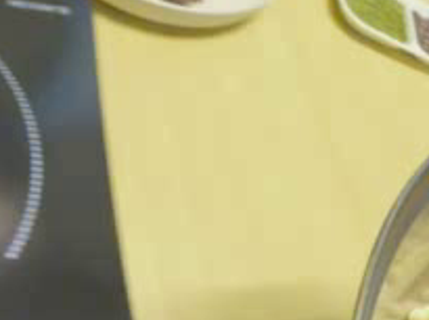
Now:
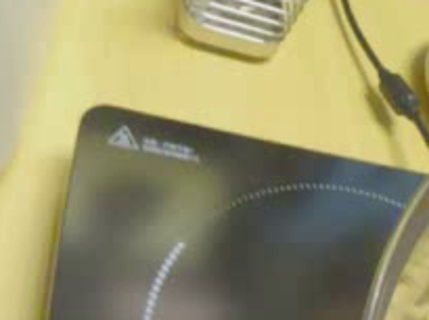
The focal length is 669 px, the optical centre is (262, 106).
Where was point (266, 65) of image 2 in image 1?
out of view
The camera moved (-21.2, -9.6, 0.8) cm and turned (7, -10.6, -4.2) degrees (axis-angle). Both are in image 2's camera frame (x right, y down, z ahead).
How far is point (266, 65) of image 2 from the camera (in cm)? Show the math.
Same point in image 1: out of view, so can't triangulate
Depth by eye ≈ 48.5 cm
